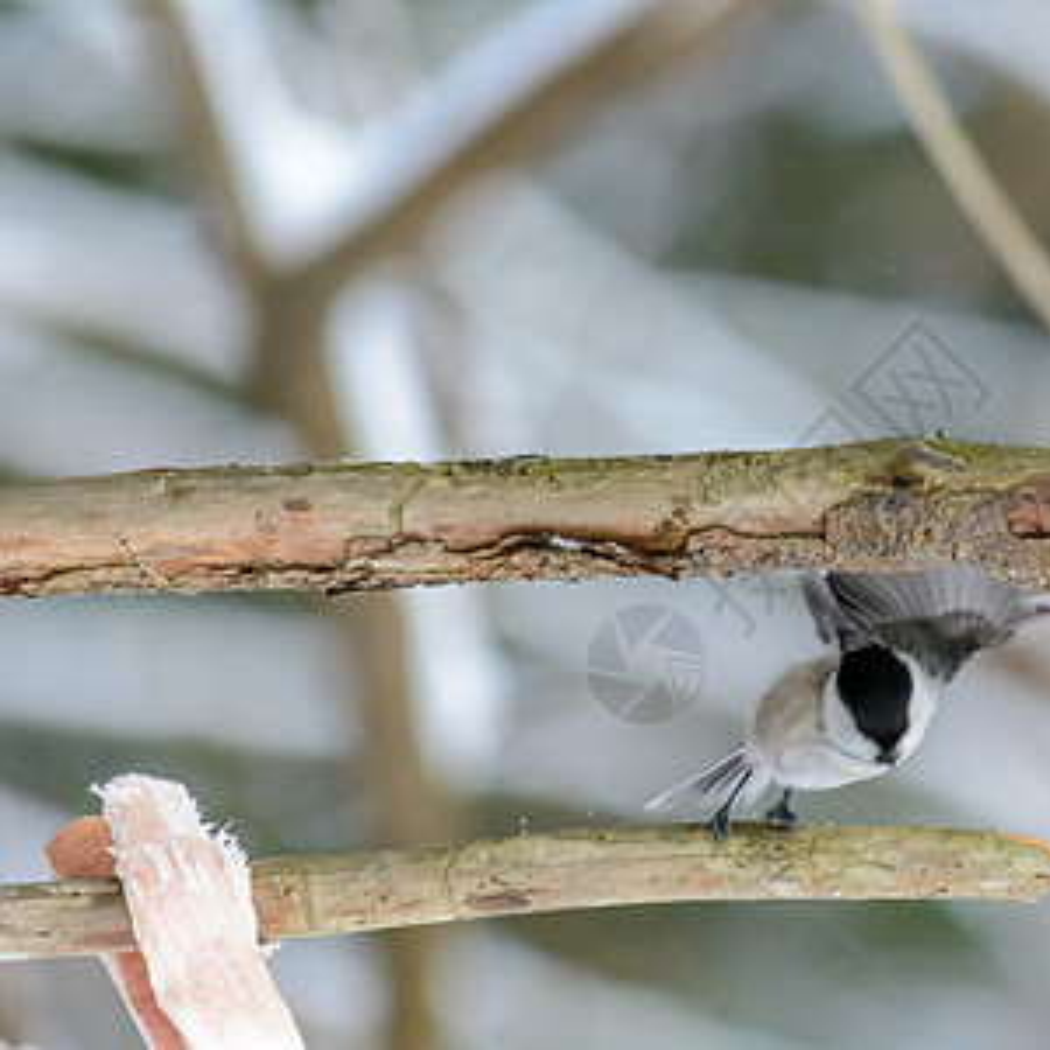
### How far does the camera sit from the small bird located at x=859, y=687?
53.3 cm from the camera.

